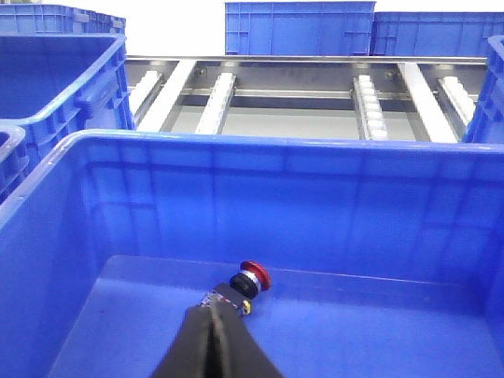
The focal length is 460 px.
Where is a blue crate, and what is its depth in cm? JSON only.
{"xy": [324, 28], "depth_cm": 134.8}
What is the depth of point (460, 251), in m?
0.46
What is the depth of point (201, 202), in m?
0.48
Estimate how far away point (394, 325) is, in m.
0.45
